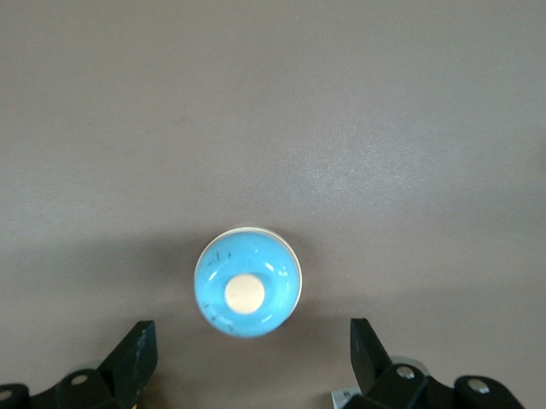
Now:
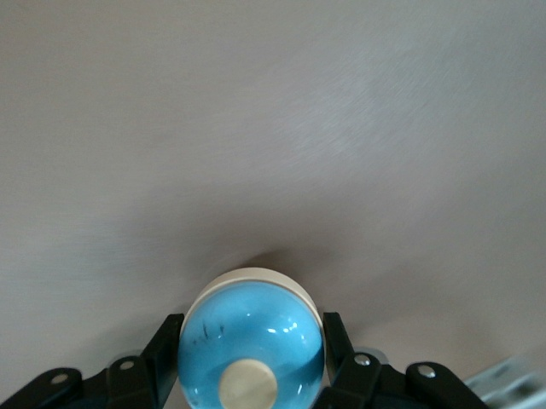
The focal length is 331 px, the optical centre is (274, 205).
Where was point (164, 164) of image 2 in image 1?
[176, 138]
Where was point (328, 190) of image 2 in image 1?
[292, 203]
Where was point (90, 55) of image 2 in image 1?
[154, 40]
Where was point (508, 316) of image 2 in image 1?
[394, 351]
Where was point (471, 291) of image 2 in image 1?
[372, 321]
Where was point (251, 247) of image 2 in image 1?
[217, 225]
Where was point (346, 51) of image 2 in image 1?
[341, 108]
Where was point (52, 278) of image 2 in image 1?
[53, 193]
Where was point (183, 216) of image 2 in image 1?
[175, 183]
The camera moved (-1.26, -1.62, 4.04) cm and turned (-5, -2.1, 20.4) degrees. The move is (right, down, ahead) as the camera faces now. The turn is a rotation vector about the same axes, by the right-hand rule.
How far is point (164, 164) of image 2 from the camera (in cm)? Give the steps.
Same point in image 1: (176, 138)
Lens distortion: small
With the camera's turn undone = (176, 138) rotated by (5, 2.1, -20.4) degrees = (165, 146)
Shift in y = 146 − 164 = -18 px
Pixels from centre = 146 − 205 = -59 px
Depth = (focal length × move down − pixels from centre × move ahead) ÷ shift = (331 × (-1.62) − (-59) × 4.04) ÷ (-18) = (-536.22 − (-238.36)) ÷ (-18) = -297.86 ÷ (-18) = 16.5 cm
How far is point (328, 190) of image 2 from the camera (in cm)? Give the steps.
Same point in image 1: (292, 203)
Lens distortion: small
With the camera's turn undone = (292, 203) rotated by (5, 2.1, -20.4) degrees = (297, 166)
Shift in x = 297 − 328 = -31 px
Pixels from centre = 297 − 274 = 23 px
Depth = (focal length × move right − pixels from centre × move ahead) ÷ shift = (331 × (-1.26) − 23 × 4.04) ÷ (-31) = (-417.06 − 92.92) ÷ (-31) = -509.98 ÷ (-31) = 16.5 cm
